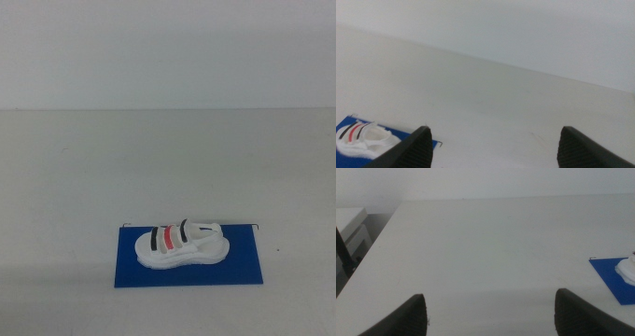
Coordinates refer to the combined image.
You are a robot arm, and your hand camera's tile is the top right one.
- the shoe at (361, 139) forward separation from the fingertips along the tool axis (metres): 0.197
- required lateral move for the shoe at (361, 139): left
